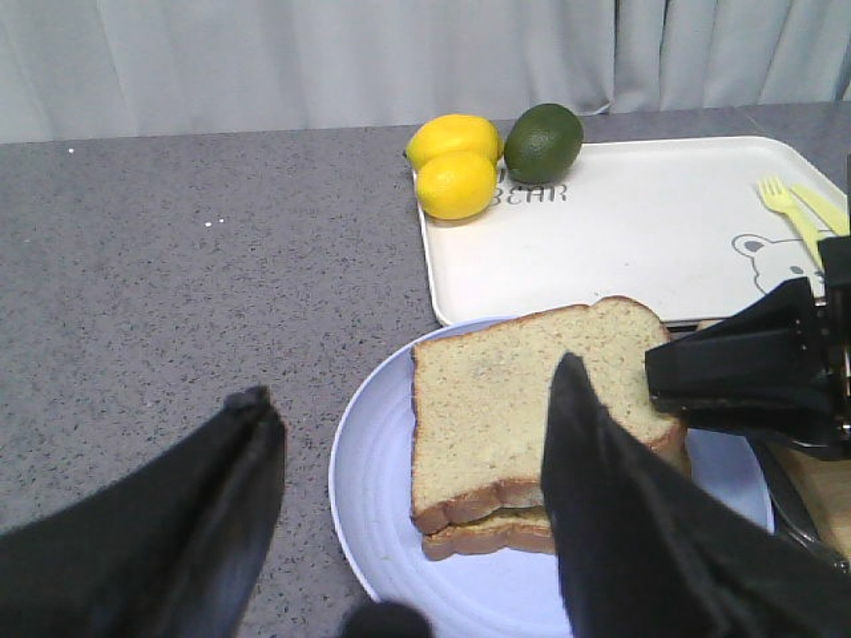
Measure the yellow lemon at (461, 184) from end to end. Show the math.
Physical span ≈ 6.7 cm
Edge pixels: (416, 184), (495, 184)
Span in the image = 495 - 416 = 79 px
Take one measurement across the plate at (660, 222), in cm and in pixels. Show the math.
Physical span ≈ 31.3 cm
Edge pixels: (422, 243), (790, 226)
Span in the image = √((790 - 422)² + (243 - 226)²) = 368 px
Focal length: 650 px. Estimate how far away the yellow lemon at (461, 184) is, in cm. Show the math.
Distance from the camera = focal length · physical span / span in the image = 650 · 6.7 / 79 = 55.1 cm
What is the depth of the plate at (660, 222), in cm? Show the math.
Distance from the camera = focal length · physical span / span in the image = 650 · 31.3 / 368 = 55.3 cm
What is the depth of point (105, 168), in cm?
65.4
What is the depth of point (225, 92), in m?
0.684
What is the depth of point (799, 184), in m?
0.609
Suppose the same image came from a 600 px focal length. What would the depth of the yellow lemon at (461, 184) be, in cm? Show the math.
Distance from the camera = focal length · physical span / span in the image = 600 · 6.7 / 79 = 50.9 cm
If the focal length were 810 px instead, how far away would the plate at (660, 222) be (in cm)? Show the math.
Distance from the camera = focal length · physical span / span in the image = 810 · 31.3 / 368 = 68.9 cm
